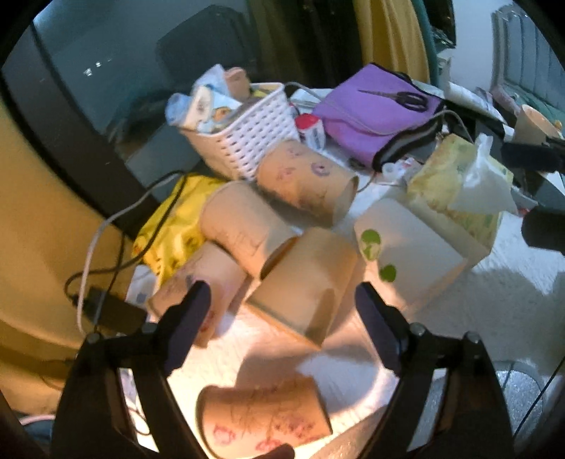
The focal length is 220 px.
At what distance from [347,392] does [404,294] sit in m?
0.10

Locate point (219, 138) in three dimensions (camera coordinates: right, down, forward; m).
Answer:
(-0.054, -0.082, 0.176)

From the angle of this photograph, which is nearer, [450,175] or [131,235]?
[450,175]

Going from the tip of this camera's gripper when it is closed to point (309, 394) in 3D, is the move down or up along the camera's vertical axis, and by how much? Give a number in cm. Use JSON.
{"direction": "down", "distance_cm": 6.9}

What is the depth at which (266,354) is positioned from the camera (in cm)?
17.2

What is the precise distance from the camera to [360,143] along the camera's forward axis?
0.24 meters

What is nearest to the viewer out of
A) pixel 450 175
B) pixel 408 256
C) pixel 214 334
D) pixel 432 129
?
pixel 408 256

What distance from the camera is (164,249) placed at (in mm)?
191

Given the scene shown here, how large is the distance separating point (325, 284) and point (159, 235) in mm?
165

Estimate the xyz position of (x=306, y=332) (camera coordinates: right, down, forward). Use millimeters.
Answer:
(17, 66, 128)

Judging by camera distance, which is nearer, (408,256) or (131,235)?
(408,256)

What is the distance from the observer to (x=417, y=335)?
6.5 cm

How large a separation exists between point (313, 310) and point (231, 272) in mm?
81

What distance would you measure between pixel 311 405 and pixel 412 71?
1008mm

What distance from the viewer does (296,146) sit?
0.20 meters

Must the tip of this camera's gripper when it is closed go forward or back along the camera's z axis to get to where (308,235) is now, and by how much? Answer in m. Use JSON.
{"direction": "forward", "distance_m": 0.036}

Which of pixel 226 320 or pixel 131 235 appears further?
pixel 131 235

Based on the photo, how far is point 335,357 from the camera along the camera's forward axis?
0.15m

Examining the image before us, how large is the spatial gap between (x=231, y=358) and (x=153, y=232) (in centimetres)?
14.9

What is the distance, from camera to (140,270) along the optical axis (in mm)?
244

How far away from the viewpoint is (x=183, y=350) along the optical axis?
0.07 m

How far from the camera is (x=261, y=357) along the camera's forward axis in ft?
0.56

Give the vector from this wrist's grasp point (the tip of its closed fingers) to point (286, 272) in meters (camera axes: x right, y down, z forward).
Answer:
(0.005, -0.005, 0.020)

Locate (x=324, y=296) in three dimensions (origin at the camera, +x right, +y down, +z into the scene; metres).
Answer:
(0.031, 0.045, 0.141)

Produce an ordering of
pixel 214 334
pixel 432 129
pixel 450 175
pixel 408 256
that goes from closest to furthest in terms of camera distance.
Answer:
pixel 408 256 < pixel 450 175 < pixel 214 334 < pixel 432 129

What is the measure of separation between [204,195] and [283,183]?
0.08 m

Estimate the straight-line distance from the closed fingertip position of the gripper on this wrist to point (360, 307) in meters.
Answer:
0.05
